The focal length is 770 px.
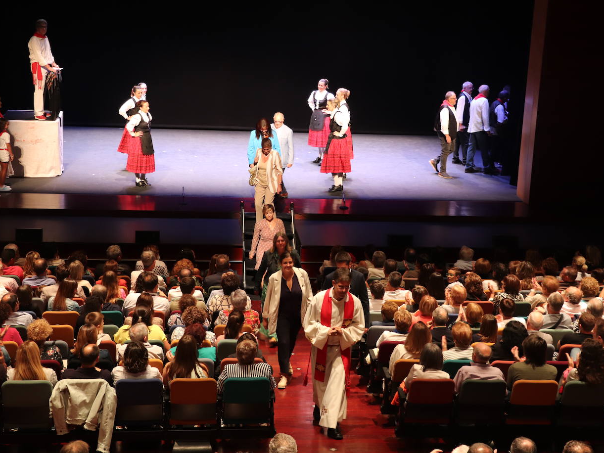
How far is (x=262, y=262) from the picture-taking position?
22.6 ft

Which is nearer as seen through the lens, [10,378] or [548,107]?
[10,378]

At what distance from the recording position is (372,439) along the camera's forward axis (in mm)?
5293

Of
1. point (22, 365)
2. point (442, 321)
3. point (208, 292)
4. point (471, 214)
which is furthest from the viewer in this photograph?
point (471, 214)

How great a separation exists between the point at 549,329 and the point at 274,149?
4625 mm

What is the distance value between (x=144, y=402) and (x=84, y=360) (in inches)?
18.2

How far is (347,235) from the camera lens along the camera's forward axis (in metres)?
9.82

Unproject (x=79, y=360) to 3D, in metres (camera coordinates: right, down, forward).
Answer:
(-1.43, 0.87, 5.00)

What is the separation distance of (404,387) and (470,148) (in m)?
8.05

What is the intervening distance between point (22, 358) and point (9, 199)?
565 centimetres

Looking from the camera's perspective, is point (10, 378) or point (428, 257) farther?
point (428, 257)

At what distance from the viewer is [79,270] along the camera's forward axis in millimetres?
6733

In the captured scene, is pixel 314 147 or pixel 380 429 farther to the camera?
pixel 314 147

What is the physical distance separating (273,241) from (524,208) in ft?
15.7

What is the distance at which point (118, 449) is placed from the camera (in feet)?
16.7

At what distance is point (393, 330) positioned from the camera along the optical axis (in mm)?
5814

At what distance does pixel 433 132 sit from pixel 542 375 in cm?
1152

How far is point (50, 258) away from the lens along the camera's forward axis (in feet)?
25.7

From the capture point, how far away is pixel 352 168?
12.6 metres

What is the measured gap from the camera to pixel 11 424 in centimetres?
478

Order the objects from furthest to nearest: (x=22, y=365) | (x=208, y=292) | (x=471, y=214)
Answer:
(x=471, y=214) → (x=208, y=292) → (x=22, y=365)

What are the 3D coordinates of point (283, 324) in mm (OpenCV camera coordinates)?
(-142, 761, 6033)

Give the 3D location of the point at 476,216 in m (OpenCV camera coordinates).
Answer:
(2.23, -0.13, 9.85)
